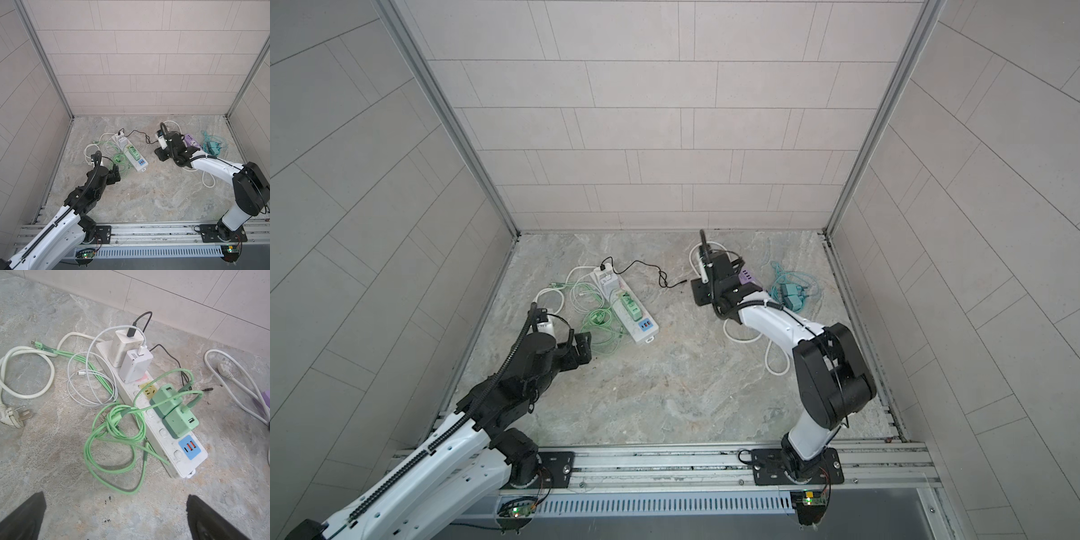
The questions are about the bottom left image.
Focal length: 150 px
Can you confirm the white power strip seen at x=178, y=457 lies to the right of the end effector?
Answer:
yes
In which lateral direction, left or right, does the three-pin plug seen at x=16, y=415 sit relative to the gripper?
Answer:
From what I can see, left.
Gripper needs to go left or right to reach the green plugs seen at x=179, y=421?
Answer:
Hmm, right.
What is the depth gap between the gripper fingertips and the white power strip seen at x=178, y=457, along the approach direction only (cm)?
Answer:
13.4 centimeters.
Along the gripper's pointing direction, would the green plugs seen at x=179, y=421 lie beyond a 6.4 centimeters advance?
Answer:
yes
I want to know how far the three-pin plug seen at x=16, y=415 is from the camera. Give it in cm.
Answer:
Looks like 23.4 centimeters.
